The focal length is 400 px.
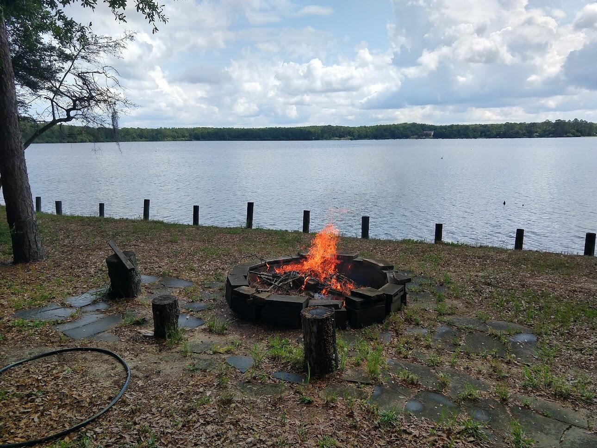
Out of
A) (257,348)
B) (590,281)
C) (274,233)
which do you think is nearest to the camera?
(257,348)

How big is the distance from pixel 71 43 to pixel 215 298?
1054 cm

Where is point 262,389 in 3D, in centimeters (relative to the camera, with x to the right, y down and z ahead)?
(-42, 191, 456)

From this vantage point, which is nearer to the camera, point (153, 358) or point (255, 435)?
point (255, 435)

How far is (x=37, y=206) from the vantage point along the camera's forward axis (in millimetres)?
20703

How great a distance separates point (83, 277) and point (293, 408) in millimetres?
6456

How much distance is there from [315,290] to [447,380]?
351 centimetres

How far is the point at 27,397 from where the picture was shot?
169 inches

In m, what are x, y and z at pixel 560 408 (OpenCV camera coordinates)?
(2.87, 2.02, 4.34)

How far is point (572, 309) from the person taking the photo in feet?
23.7

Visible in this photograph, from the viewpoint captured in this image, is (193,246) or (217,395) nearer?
(217,395)

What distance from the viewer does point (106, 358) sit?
17.0 feet

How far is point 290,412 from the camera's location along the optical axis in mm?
4164

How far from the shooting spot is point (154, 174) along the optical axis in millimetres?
55438

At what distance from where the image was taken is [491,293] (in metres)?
8.12

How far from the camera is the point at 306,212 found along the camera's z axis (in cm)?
1517

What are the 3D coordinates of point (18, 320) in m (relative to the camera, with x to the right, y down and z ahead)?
(-4.44, 1.53, 6.27)

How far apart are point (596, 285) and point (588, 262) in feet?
7.35

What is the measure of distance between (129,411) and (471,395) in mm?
3732

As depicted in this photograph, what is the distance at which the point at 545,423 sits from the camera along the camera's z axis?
406 centimetres

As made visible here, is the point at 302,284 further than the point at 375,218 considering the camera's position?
No

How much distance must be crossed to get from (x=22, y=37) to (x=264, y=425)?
45.9ft

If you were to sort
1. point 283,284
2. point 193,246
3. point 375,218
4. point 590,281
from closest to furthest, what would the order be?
point 283,284 < point 590,281 < point 193,246 < point 375,218
